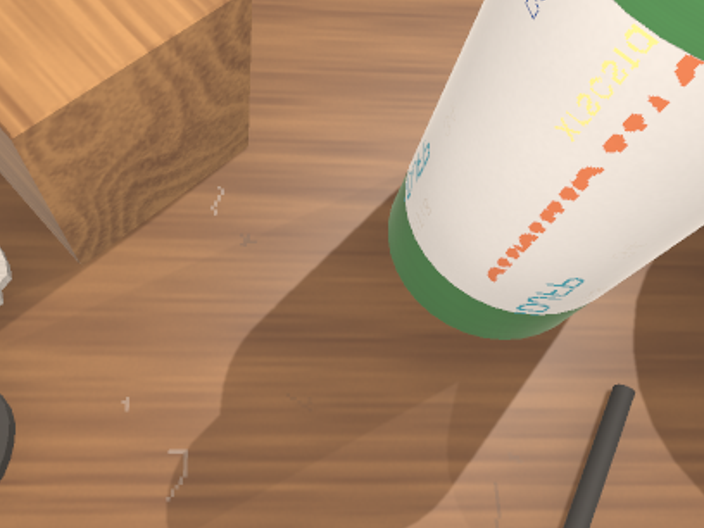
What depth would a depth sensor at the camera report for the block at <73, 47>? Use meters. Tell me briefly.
From the lens, the block at <73, 47> is about 0.091 m away.
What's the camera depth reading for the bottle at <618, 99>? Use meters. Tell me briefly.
From the lens, the bottle at <618, 99> is about 0.071 m away.
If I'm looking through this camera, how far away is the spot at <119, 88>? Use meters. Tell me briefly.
Measured from the camera, the spot at <119, 88> is 0.094 m away.
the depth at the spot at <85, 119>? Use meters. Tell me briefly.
The spot at <85, 119> lies at roughly 0.093 m from the camera.
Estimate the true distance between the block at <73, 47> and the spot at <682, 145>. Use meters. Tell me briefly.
Between the block at <73, 47> and the spot at <682, 145>, the distance is 0.078 m.
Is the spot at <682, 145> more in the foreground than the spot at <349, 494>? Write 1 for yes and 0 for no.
1
